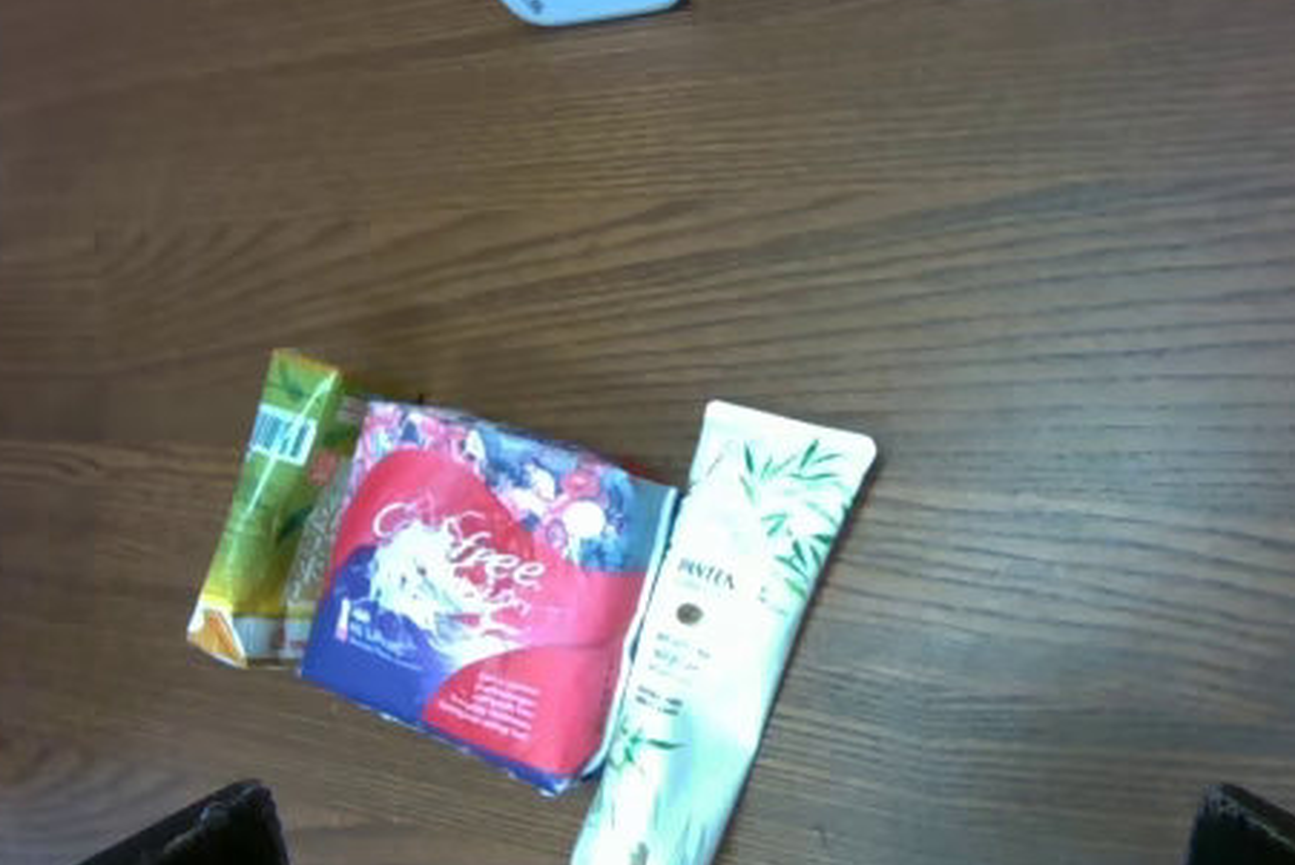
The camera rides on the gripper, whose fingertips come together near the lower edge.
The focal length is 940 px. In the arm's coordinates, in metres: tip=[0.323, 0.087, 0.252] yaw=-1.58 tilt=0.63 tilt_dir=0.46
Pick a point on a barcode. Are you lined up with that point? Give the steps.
Barcode: pixel (282, 429)
Spot straight below the gripper: (955, 674)
Offset right in the picture ≈ -0.264 m
Offset up in the picture ≈ 0.095 m
Picture right, in the arm's axes = (cos(yaw), sin(yaw)) = (cos(-1.58), sin(-1.58)) = (-0.009, -1.000)
Picture up, in the arm's axes = (-sin(yaw), cos(yaw)) = (1.000, -0.009)
Move = offset right × picture right + offset up × picture up = -0.264 × (-0.009, -1.000) + 0.095 × (1.000, -0.009) = (0.097, 0.263) m
Goal = tip + move = (0.323, 0.087) + (0.097, 0.263) = (0.420, 0.350) m
Distance to move = √(0.097² + 0.263²) = 0.280 m
Lined up (within 0.02 m)? 0.280 ≥ 0.02, so no
